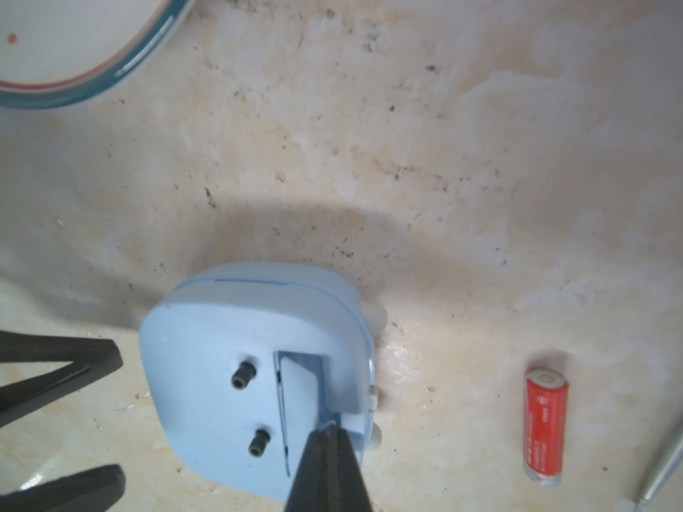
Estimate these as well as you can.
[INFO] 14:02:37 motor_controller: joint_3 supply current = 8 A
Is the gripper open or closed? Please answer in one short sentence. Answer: The gripper is open.
Need the farther of the spot at (105, 411) and the spot at (359, 158) from the camera. Answer: The spot at (105, 411).
The red battery at (545, 421) — depth? Answer: 4.5 inches.
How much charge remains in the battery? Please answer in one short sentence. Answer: The remaining charge cannot be determined from the photo.
does the spot at (158, 290) sit closer to the lens than the plate at (57, 95) does
Write 1 for yes and 0 for no. Answer: 0
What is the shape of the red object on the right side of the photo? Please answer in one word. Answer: Cylindrical
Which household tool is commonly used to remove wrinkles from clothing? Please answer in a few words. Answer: A clothes iron
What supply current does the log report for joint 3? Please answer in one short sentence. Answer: The log reports a supply current of 8 A for joint 3.
